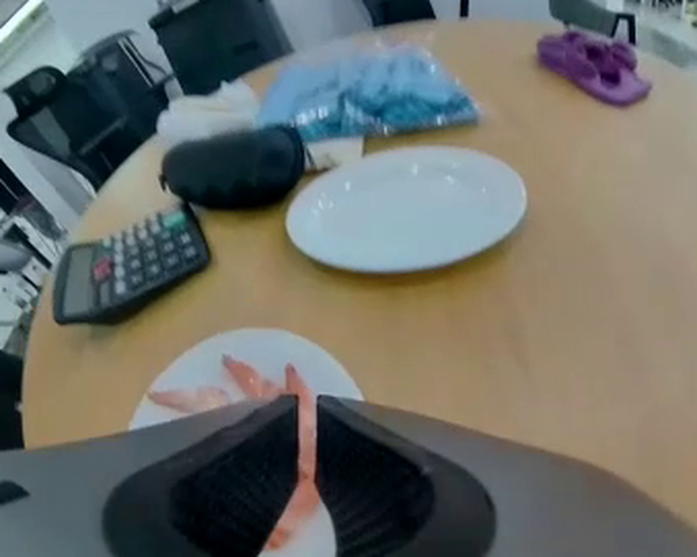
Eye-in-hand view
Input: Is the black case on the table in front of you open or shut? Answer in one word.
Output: Shut
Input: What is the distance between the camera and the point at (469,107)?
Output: Around 0.272 metres
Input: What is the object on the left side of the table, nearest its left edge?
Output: A calculator
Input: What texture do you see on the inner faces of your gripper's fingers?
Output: The dark inner faces have fine parallel ridges.
